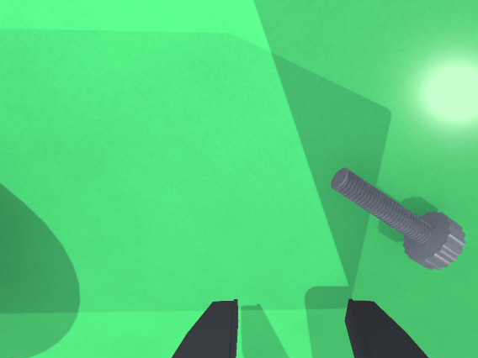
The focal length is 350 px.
Does the ray from the fingers go within 2 inches of the bolt?
yes
Please identify which of pixel (118, 13) and pixel (418, 192) is closest to the gripper fingertips.
pixel (418, 192)
Lateral offset direction of pixel (40, 202) relative to the TCP: left or right?
left
I'd like to know the vertical offset, gripper frame, from my fingers' line to pixel (40, 202).
up 1.1 inches
Estimate how much forward motion is left before the fingertips come level with pixel (40, 202).
around 0.5 inches
what is distance of the bolt to the camera
around 3.5 inches
